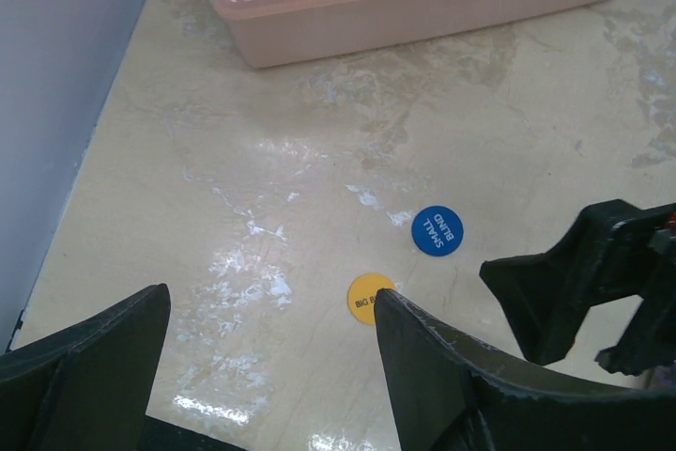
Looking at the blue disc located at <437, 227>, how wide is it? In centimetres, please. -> 5.0cm.
